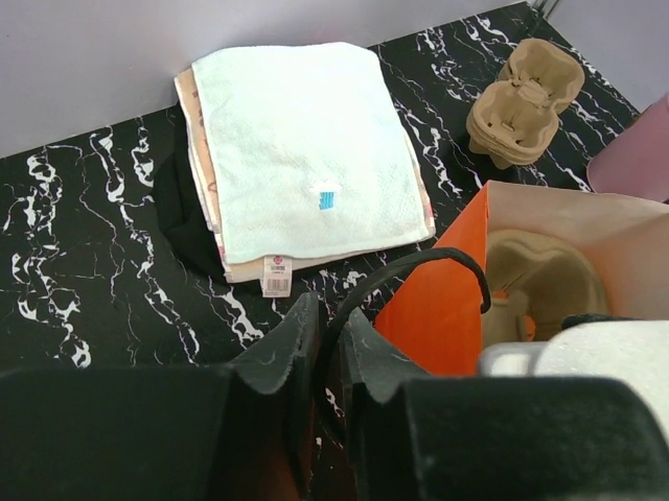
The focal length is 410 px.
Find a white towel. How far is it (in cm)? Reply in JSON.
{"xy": [312, 161], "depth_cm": 47.4}
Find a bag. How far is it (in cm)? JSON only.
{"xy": [431, 318], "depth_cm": 22.2}
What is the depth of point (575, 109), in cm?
63.8
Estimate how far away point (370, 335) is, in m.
0.104
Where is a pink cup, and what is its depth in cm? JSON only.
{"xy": [632, 166], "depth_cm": 51.4}
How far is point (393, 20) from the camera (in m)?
0.609
